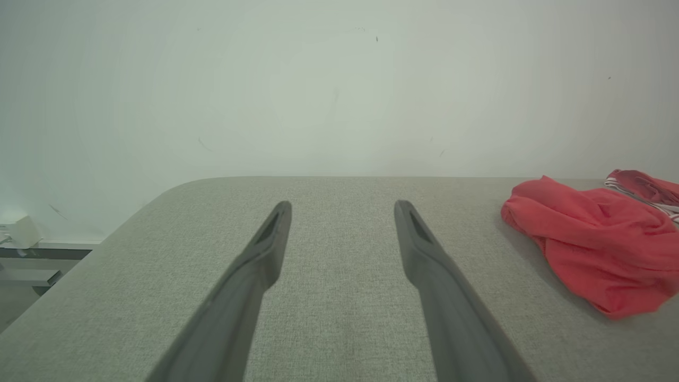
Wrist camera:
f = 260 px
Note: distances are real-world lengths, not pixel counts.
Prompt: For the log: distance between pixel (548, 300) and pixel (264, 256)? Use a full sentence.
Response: The real-world distance between pixel (548, 300) and pixel (264, 256) is approximately 11.2 in.

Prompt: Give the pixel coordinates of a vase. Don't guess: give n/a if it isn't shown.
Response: n/a

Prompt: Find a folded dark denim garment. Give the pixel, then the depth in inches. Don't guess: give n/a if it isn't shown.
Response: n/a

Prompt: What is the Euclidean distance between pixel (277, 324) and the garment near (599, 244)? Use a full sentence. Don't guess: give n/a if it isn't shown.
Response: The straight-line distance between pixel (277, 324) and the garment near (599, 244) is 11.6 in.

